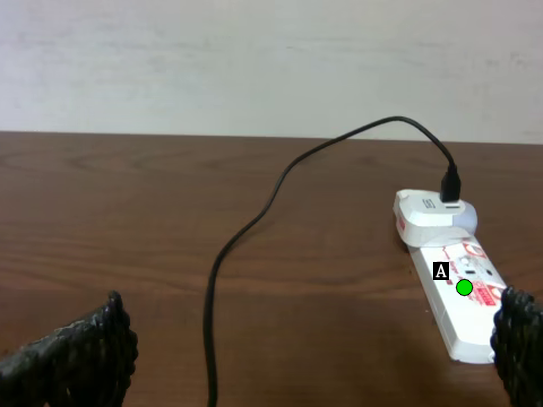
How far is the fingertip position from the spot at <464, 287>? Right now, the spot at <464, 287> is 10 inches from the gripper tips.
